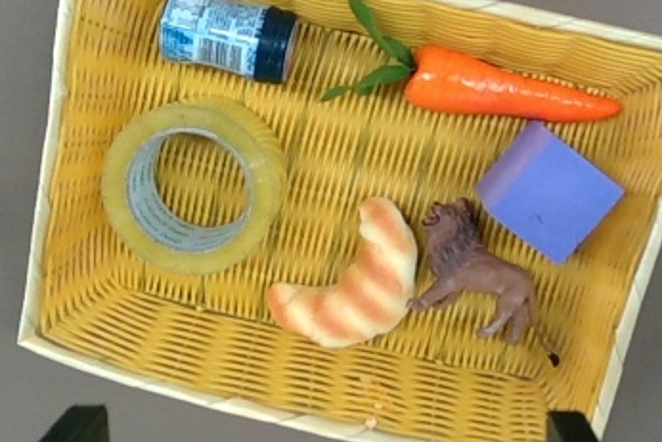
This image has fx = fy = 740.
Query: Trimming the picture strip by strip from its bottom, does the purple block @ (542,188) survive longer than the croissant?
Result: yes
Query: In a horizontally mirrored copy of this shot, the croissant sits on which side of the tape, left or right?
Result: left
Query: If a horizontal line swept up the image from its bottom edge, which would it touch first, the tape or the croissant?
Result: the croissant
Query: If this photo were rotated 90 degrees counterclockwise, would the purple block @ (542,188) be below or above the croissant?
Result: above
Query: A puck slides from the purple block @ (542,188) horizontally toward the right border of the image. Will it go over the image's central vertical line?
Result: no
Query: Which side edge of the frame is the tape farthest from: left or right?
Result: right
